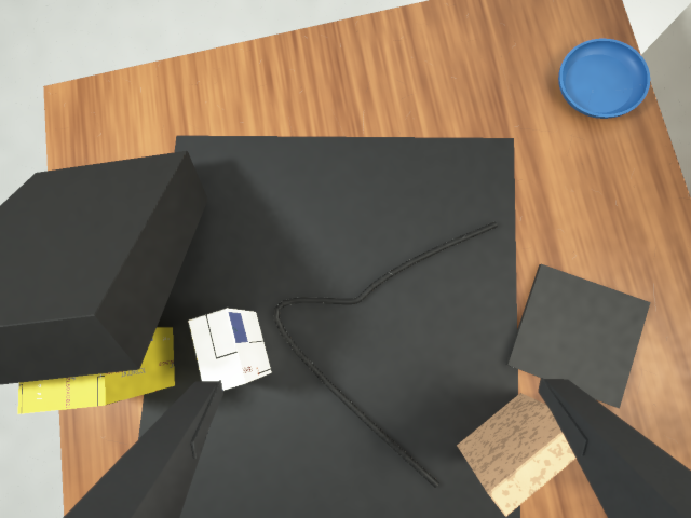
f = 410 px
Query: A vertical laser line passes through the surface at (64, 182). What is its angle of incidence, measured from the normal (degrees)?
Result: About 39°.
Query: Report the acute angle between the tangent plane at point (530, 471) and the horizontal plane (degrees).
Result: About 0°.
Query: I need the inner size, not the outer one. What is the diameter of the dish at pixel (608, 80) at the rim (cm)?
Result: About 6 cm.
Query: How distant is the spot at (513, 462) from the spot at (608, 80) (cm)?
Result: About 31 cm.
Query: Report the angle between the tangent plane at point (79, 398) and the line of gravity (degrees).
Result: About 90°.
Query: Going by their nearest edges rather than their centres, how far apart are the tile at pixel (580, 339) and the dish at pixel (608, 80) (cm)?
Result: About 13 cm.
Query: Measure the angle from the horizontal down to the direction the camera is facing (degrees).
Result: About 79°.
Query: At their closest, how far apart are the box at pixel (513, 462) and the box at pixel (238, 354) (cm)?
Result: About 15 cm.
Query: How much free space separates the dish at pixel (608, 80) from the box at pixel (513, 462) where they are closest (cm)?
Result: About 22 cm.
